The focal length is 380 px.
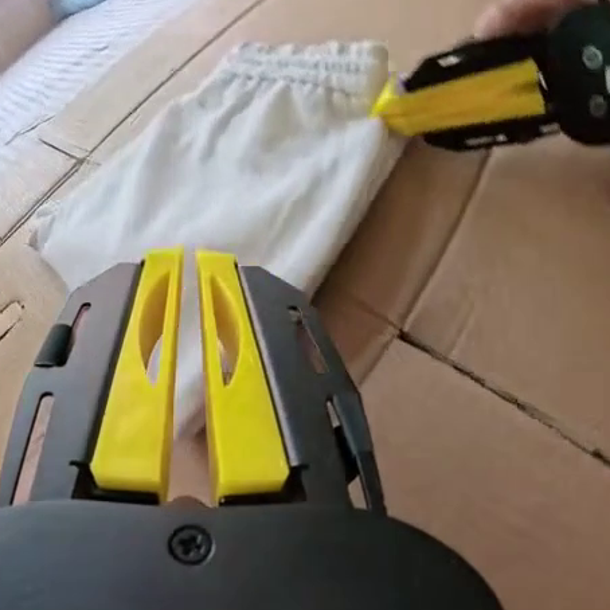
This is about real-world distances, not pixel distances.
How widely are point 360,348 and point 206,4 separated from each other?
113.4 cm

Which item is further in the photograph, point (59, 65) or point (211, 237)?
point (59, 65)

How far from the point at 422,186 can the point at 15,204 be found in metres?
0.751

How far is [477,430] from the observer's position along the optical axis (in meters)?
0.274

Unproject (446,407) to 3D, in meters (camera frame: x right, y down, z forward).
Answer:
(0.110, 0.077, 0.284)

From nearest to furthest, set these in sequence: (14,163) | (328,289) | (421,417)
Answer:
(421,417) < (328,289) < (14,163)

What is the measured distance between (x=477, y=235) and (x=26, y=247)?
653mm

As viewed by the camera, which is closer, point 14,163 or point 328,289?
point 328,289

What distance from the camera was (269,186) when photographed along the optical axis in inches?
14.84

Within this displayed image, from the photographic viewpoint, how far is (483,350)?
0.300 meters

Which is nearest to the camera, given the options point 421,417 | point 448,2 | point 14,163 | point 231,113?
point 421,417

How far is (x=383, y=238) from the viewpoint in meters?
0.367

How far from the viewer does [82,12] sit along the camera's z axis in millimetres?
1680

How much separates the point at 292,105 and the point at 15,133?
112.5 cm

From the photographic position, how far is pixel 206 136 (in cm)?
42.3

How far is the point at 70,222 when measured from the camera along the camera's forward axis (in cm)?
43.6

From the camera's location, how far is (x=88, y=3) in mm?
1632

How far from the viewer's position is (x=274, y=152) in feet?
1.272

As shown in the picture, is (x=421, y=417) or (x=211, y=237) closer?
(x=421, y=417)

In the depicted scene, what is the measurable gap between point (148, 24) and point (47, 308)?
3.934 ft

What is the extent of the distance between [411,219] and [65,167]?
2.131 feet

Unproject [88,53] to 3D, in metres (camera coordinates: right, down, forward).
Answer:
(-0.801, -1.007, 1.105)

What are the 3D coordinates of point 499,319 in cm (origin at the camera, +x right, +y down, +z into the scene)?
(16.4, 1.5, 30.9)
